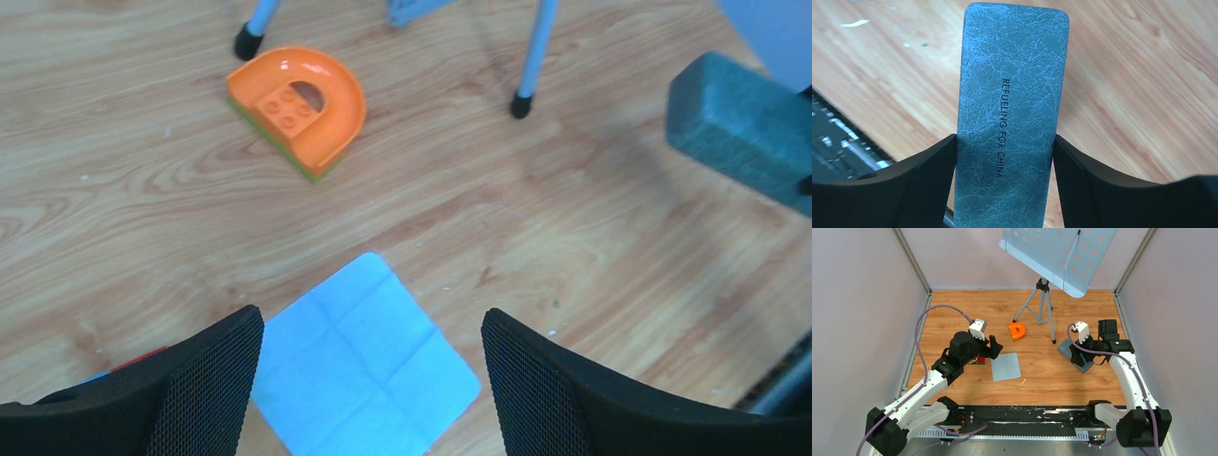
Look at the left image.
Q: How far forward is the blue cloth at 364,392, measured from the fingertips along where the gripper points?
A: 5.0 cm.
